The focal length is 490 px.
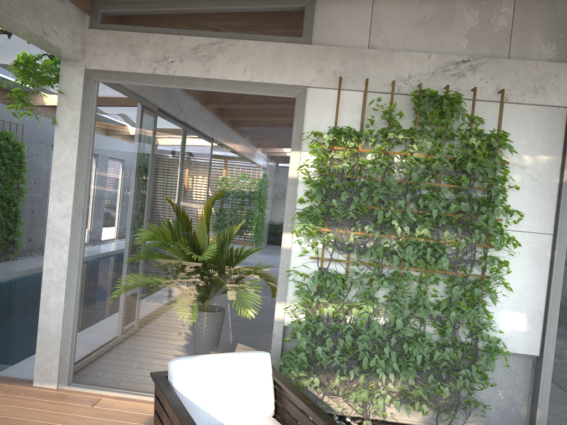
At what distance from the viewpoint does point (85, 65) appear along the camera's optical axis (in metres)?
4.00

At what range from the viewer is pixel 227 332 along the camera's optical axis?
399 centimetres

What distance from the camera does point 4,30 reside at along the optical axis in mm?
3469

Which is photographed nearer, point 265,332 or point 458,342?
point 458,342

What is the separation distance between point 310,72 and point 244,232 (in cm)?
137

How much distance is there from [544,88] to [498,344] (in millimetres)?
1936

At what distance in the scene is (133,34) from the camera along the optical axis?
3.96 meters

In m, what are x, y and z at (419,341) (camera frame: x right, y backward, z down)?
(1.01, -3.65, 0.96)

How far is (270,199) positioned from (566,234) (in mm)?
2274

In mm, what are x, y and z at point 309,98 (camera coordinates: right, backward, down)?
(208, -3881, -904)

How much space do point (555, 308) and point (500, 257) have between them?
549 millimetres

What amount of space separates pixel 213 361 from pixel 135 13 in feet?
9.34

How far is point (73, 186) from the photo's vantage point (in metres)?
4.02

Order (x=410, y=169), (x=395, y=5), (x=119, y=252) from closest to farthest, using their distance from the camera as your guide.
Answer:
(x=410, y=169), (x=395, y=5), (x=119, y=252)

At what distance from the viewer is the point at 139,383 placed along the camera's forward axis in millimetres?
4067

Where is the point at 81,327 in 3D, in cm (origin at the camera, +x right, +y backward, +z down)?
(-169, -410, 96)

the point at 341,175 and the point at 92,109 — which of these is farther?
the point at 92,109

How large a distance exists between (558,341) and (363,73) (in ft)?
8.37

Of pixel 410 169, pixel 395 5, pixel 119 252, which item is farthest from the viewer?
pixel 119 252

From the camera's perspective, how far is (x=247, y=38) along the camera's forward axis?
390cm

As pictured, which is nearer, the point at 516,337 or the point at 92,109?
the point at 516,337

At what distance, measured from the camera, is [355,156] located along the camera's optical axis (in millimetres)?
3713

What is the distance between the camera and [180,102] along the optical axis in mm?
3993
